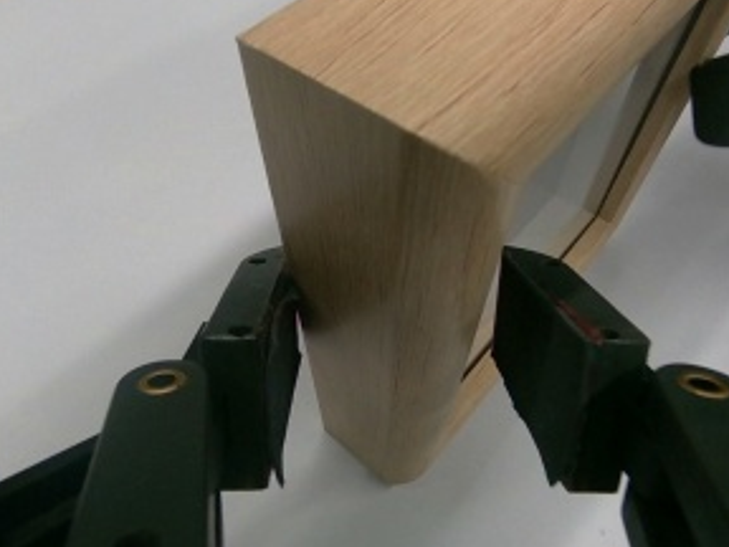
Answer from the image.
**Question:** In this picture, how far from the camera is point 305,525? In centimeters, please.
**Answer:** About 14.5 centimeters from the camera.

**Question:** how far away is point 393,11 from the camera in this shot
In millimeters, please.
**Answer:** Close to 62 millimeters.

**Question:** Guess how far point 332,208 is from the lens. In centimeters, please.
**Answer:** Approximately 7.0 centimeters.

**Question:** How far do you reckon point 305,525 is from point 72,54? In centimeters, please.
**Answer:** About 21.1 centimeters apart.

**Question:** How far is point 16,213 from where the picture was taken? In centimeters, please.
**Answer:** Close to 18.5 centimeters.

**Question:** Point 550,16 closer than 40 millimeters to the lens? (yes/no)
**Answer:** no

